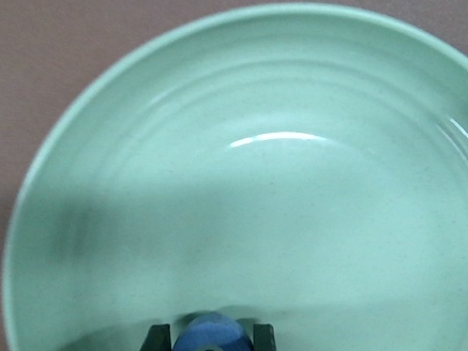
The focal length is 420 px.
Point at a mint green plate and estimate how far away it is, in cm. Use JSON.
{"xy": [305, 168], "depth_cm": 15.8}
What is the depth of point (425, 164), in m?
0.157
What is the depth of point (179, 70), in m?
0.139
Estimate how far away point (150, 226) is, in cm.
15.9
